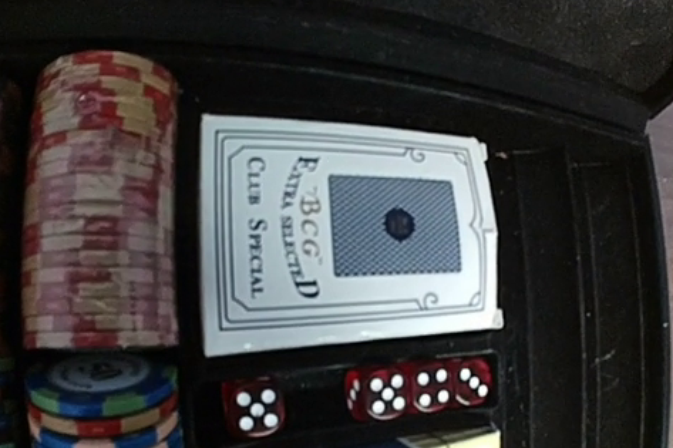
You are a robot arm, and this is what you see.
Width of the red die at (253, 403) please. [mm] Answer in JSON.
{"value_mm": 17}
I'd like the distance from the camera to the red die at (253, 403). [mm] Answer in JSON.
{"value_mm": 125}
